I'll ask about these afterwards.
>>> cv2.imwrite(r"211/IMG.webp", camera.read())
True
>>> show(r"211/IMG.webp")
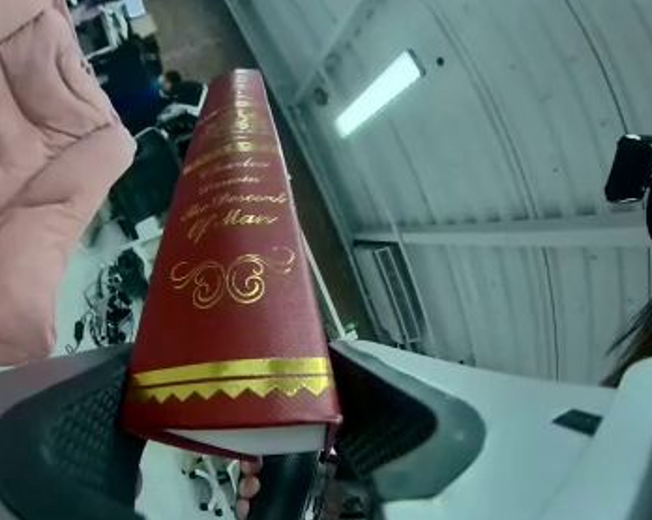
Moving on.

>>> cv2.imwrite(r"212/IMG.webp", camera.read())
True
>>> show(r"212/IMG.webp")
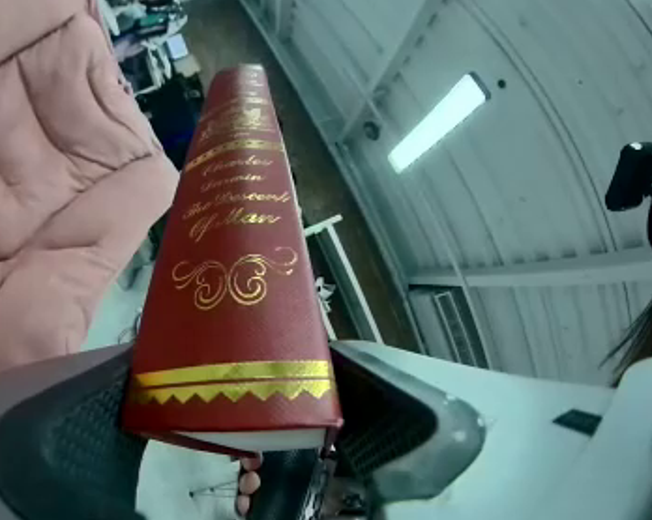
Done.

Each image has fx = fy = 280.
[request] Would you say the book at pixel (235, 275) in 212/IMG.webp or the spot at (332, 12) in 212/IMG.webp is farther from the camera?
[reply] spot at (332, 12) in 212/IMG.webp
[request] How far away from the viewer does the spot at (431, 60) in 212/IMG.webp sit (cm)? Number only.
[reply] 196.5
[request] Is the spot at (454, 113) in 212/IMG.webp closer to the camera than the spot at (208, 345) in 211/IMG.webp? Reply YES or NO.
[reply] NO
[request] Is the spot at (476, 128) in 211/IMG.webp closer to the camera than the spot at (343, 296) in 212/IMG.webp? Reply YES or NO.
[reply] YES
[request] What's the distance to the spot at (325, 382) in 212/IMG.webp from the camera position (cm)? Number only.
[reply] 8.8
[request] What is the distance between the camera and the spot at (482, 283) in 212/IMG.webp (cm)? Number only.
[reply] 260.3
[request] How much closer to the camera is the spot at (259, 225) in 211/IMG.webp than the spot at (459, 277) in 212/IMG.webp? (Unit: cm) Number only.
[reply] 264.2
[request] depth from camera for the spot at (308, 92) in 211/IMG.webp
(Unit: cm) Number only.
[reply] 316.5
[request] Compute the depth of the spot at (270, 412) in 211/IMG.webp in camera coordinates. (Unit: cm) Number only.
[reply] 6.5
